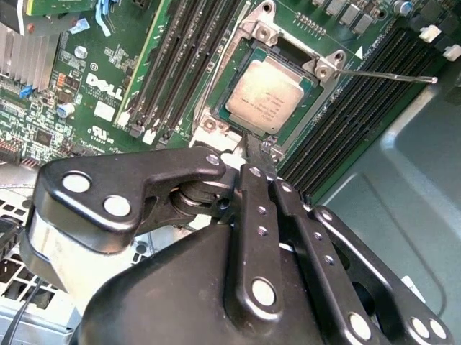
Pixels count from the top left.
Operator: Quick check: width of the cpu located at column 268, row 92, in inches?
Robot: approx. 1.7 inches
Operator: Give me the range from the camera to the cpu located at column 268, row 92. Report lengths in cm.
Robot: approx. 18.9 centimeters
